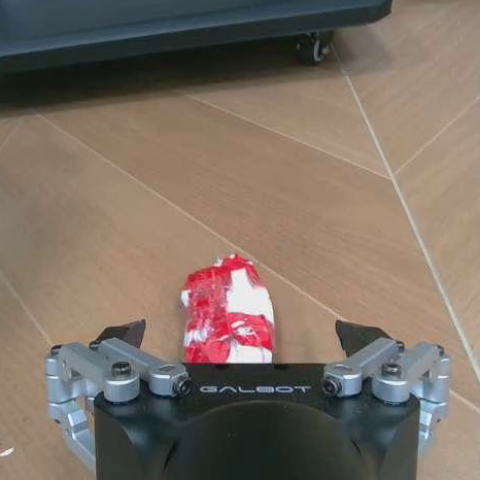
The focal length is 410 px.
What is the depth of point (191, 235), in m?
0.323
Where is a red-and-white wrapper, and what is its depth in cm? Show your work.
Position in the image: (229, 308)
Opposite edges: (185, 309), (273, 309)
Size in the image = 273 - 185 = 88 px
Actual size: about 5.4 cm
Depth = focal length * actual size / size in the image = 410 * 5.4 / 88 = 25.2 cm
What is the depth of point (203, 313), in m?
0.244
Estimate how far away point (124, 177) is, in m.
0.389
